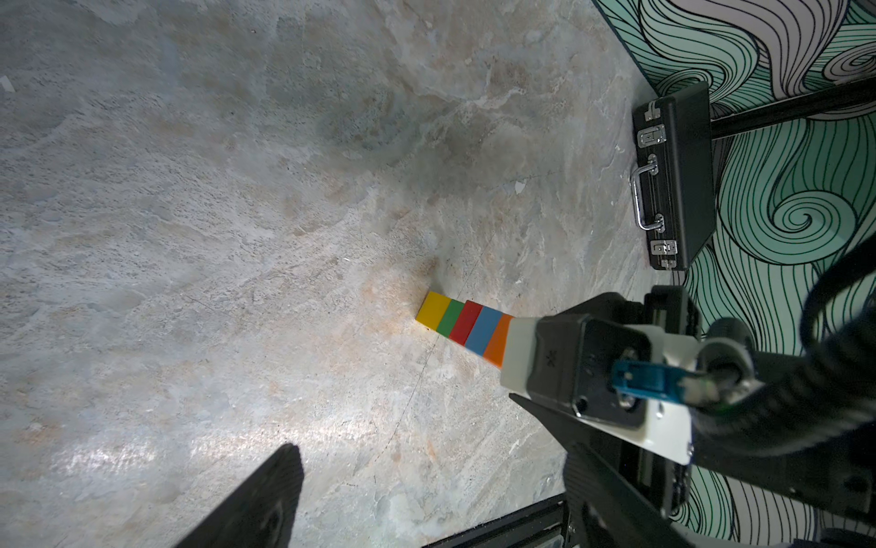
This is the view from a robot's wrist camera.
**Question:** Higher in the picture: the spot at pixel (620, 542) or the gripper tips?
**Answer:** The gripper tips

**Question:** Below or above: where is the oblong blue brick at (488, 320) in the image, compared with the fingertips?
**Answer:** Above

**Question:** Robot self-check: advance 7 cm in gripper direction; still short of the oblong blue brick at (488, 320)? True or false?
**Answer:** True

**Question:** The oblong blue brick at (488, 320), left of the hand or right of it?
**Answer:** right

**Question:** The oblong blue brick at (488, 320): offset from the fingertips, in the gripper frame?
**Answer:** Right 3.9 cm; down 3.4 cm; forward 11.8 cm

